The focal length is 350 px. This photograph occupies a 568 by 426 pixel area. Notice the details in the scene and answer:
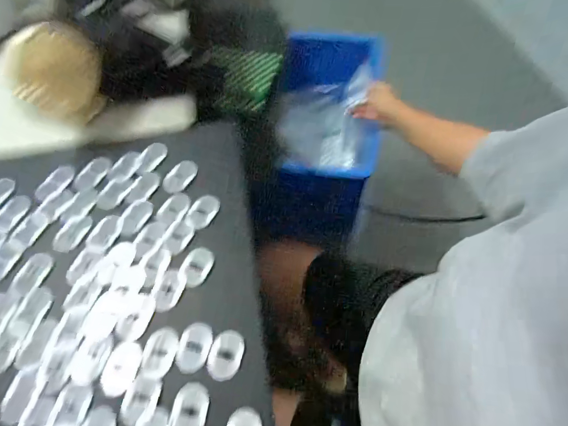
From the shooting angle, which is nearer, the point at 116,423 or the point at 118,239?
the point at 116,423

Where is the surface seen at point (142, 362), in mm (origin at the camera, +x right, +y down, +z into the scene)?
(-121, 128, 315)

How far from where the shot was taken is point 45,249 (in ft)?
1.217

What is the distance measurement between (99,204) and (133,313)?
0.429 ft

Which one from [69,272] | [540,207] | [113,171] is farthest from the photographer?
[113,171]

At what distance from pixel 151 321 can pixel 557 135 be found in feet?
1.265

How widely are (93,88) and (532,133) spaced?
1.529ft

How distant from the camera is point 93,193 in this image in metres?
0.395

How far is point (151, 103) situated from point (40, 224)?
0.189m

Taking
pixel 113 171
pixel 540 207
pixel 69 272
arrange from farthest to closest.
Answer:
pixel 113 171 > pixel 69 272 > pixel 540 207

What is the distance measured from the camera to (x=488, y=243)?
314mm

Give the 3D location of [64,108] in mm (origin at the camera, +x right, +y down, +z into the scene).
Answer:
(-253, -122, 418)

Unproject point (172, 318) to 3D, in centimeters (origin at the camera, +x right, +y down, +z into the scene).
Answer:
(-10.2, 9.6, 33.3)

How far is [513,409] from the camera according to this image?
0.245m

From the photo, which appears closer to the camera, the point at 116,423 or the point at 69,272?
the point at 116,423

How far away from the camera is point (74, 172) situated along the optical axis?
15.97 inches

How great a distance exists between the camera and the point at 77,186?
0.400m

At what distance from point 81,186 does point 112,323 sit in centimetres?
16.2

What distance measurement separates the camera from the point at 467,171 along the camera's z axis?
0.432 meters

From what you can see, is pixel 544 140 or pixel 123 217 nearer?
pixel 544 140

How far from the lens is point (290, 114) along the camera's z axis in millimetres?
844

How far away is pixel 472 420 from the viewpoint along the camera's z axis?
0.879 feet

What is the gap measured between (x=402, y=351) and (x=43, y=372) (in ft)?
1.100
